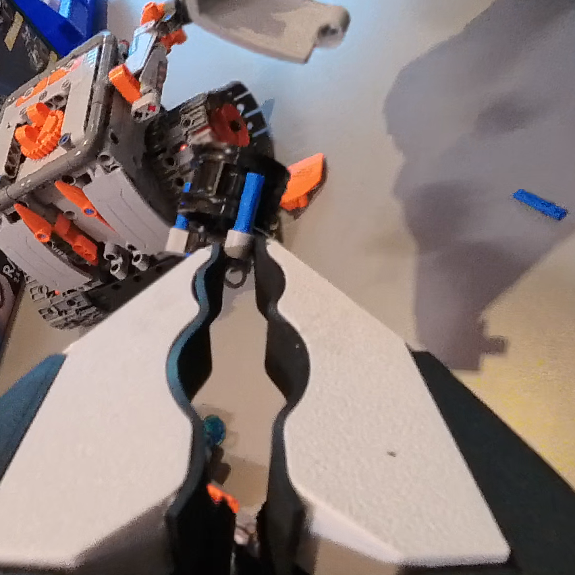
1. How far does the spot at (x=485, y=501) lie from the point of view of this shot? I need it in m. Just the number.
0.071
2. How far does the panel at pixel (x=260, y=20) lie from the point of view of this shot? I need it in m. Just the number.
0.150
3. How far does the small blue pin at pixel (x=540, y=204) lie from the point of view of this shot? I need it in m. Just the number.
0.251
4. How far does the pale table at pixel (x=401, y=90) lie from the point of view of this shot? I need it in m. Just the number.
0.334
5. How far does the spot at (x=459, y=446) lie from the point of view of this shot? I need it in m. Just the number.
0.079
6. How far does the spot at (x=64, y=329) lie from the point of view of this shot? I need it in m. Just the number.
0.339
